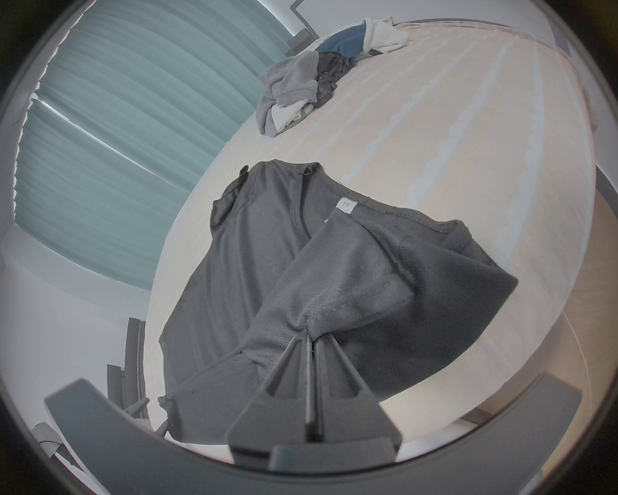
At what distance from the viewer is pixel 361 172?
163mm

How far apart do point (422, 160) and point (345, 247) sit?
0.361 feet

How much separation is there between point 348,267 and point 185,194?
1.84 meters

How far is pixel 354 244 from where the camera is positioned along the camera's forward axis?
4.67 inches

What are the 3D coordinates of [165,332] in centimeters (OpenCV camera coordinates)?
(-40.5, 23.8, 34.8)

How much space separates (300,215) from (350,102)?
0.24 metres

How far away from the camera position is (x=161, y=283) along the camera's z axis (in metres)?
0.65

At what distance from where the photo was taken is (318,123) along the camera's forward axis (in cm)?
26.3

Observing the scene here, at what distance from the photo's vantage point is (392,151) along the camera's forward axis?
0.15 m

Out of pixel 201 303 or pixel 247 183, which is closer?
pixel 201 303

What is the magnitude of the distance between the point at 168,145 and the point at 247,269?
165.6cm

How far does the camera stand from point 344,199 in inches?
6.25

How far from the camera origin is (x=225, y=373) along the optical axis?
15.8 cm

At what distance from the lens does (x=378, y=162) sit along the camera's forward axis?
0.15 meters

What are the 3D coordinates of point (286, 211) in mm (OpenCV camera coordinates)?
(-28, -44, 202)

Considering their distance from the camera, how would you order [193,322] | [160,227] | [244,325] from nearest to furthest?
1. [244,325]
2. [193,322]
3. [160,227]

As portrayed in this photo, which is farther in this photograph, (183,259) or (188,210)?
(188,210)

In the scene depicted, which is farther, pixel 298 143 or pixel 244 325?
pixel 298 143

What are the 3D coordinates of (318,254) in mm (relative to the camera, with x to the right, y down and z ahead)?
(8, 6, 135)

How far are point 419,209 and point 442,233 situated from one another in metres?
0.03

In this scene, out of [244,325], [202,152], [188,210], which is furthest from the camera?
[202,152]

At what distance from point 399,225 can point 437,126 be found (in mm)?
126

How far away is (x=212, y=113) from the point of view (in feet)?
3.38
